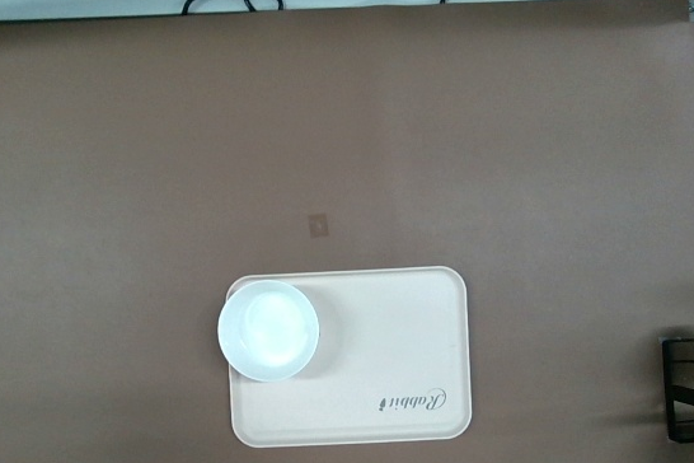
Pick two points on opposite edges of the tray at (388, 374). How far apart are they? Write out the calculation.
Real size ≈ 22.0 cm
Edges: (344, 272), (353, 443)
Size in pixels = √((353 - 344)² + (443 - 272)²) = 171 px
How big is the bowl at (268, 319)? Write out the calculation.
Real size ≈ 12.0 cm
Edges: (217, 330), (318, 330)
Size in pixels = 318 - 217 = 101 px
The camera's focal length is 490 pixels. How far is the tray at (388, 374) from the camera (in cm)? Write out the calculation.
Depth = focal length · real size / size in pixels = 490 · 22.0 / 171 = 63.0 cm
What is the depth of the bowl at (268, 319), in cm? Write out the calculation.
Depth = focal length · real size / size in pixels = 490 · 12.0 / 101 = 58.2 cm
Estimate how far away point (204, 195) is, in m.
0.637
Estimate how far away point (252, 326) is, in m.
0.617
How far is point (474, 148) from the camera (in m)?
0.632
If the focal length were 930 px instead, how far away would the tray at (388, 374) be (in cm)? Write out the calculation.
Depth = focal length · real size / size in pixels = 930 · 22.0 / 171 = 119.6 cm
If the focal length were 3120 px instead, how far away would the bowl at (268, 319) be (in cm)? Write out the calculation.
Depth = focal length · real size / size in pixels = 3120 · 12.0 / 101 = 370.7 cm
